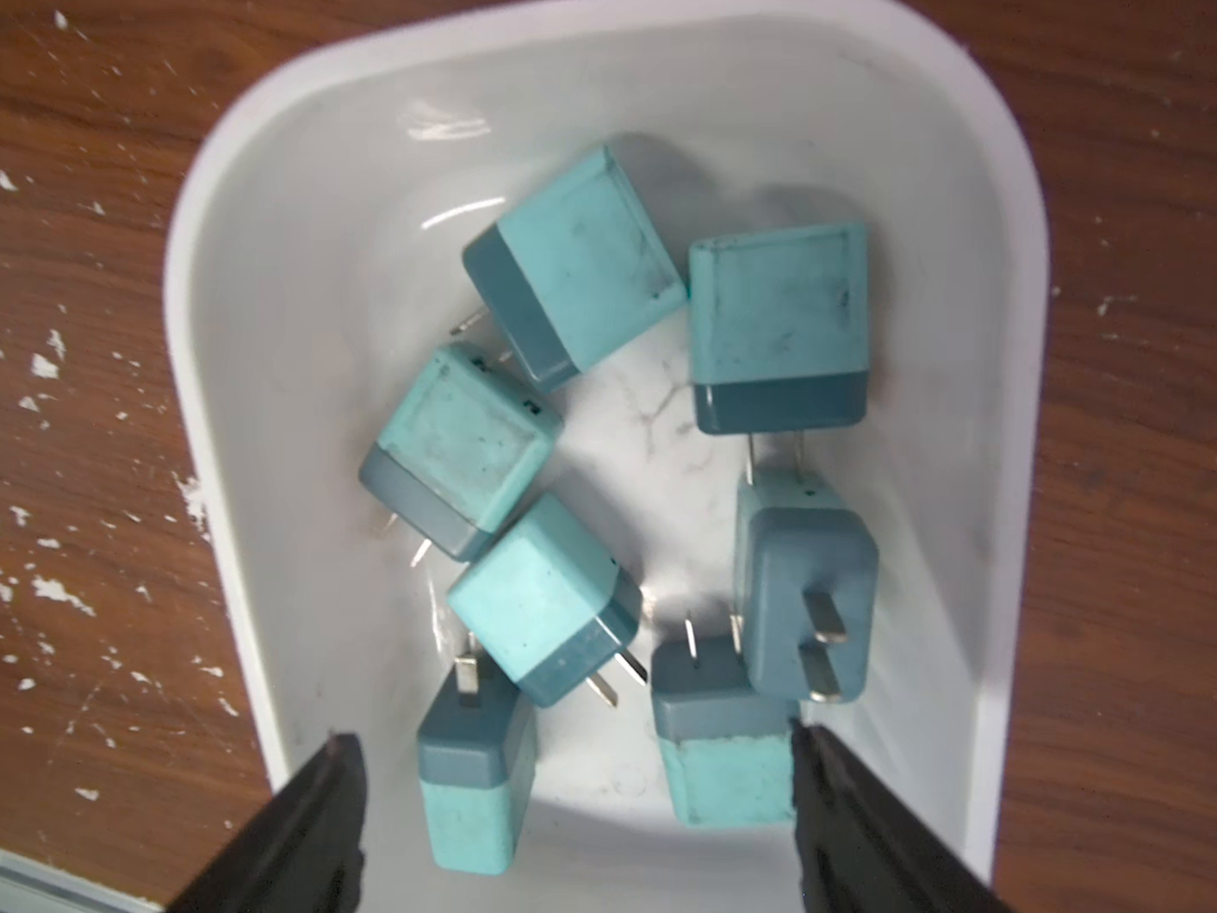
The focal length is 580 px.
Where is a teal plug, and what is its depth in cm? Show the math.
Position in the image: (547, 599)
Endpoints: (506, 673), (618, 566)
Apparent size = sqrt((618 - 506)^2 + (673 - 566)^2) = 155 px
True size: about 4.4 cm
Distance = focal length * true size / apparent size = 580 * 4.4 / 155 = 16.5 cm
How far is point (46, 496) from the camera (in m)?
0.22
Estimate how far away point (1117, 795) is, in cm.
18.1
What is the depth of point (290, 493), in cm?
15.2
